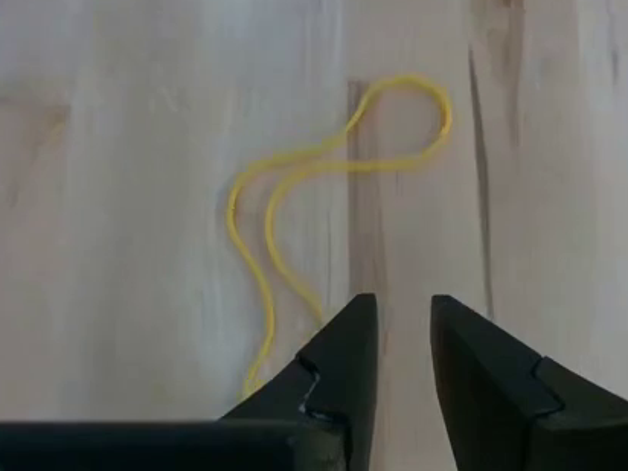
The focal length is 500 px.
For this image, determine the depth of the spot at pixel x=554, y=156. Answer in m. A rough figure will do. 0.16 metres.
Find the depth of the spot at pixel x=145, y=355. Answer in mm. 149 millimetres.
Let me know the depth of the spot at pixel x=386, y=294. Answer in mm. 153 millimetres.
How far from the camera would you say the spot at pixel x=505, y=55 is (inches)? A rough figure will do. 7 inches.
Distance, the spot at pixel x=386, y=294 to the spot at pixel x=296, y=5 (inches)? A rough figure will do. 4 inches.
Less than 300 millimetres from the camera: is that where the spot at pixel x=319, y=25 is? Yes.
